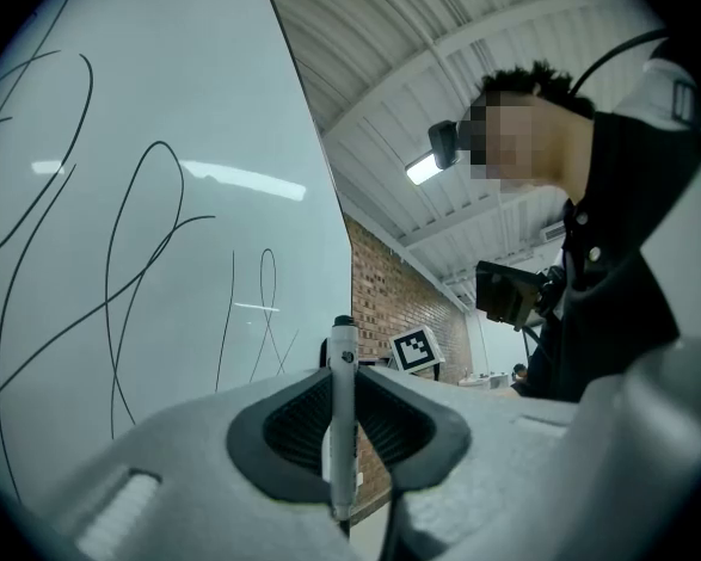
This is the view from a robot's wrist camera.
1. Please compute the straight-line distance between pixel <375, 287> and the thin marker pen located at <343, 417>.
195.0 centimeters
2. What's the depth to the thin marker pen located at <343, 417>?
9.5 centimeters
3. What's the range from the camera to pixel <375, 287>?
202.3 centimeters
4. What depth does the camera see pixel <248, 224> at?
16.5 centimeters
